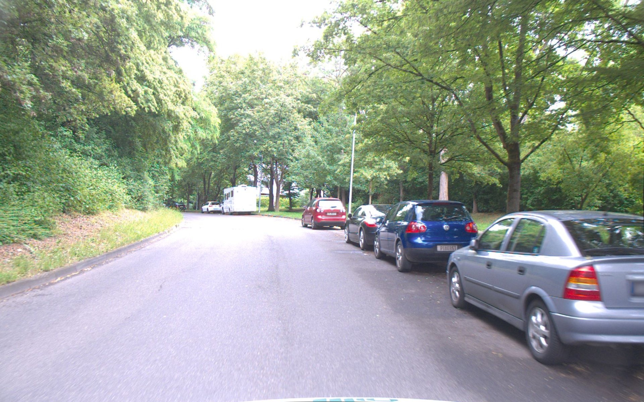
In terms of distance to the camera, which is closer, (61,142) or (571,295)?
(571,295)

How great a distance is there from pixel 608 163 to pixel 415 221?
16926 mm

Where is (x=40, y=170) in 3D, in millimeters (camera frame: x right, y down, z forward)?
(-7627, -690, 14406)

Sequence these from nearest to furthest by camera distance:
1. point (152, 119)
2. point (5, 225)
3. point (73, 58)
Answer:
point (5, 225)
point (73, 58)
point (152, 119)

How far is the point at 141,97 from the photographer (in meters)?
22.9

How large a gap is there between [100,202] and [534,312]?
17.2 m

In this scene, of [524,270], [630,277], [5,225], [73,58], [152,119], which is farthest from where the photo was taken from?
[152,119]

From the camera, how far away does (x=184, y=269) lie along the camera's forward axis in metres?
11.7

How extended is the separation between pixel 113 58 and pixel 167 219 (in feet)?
39.4

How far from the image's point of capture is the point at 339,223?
88.7ft

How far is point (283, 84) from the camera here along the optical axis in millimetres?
52695

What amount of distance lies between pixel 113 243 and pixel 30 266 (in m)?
5.86

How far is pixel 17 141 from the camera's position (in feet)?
46.3

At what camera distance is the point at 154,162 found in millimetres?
31546

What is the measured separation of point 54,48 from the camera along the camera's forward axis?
11665 millimetres

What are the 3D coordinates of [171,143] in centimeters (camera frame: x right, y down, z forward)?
(-809, -269, 2811)

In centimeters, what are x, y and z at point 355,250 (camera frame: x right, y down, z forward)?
(86, 152, 1652)

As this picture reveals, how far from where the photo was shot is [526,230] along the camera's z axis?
6332 millimetres

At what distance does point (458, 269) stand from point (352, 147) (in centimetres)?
2513

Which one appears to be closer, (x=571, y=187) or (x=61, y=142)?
(x=61, y=142)

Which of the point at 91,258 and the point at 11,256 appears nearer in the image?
the point at 11,256

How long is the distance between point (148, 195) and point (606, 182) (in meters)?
23.0

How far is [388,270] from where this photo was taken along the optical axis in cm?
1179
